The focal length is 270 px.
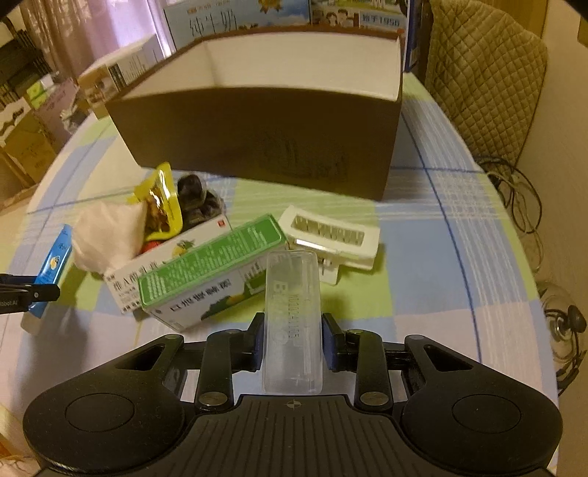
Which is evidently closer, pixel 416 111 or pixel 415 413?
pixel 415 413

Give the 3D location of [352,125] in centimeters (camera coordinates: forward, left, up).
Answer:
(20.0, -4.8, 10.4)

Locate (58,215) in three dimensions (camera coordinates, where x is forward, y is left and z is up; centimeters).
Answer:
(32.7, 38.9, 6.4)

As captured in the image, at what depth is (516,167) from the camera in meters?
0.642

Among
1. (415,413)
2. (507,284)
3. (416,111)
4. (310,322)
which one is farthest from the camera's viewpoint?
(416,111)

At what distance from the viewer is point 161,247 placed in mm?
212

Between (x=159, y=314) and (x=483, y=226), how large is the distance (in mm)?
312

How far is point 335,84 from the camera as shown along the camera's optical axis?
390 mm

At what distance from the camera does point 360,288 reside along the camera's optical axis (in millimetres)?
222

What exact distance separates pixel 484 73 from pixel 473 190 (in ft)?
1.657

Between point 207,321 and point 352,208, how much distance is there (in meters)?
0.173

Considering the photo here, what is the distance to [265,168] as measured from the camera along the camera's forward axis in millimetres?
280

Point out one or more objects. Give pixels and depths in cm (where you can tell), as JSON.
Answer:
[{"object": "yellow snack packet", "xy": [162, 206], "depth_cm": 24.4}, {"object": "open brown box", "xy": [265, 136], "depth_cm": 24.0}, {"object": "clear plastic case", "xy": [293, 323]}, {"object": "green carton", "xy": [213, 264], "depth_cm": 18.2}, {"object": "white clip", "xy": [331, 239], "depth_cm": 21.8}]

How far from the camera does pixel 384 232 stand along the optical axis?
0.816ft

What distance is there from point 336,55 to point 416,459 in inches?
18.26

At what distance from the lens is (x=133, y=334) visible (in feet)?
0.710

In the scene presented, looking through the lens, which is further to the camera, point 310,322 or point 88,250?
point 88,250

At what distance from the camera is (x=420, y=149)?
0.307 m
